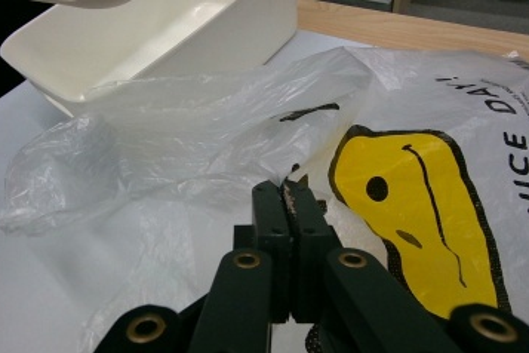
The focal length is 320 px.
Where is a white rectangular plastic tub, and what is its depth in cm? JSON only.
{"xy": [80, 48], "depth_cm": 38.1}
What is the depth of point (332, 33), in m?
0.393
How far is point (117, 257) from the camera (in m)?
0.262
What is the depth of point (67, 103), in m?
0.242
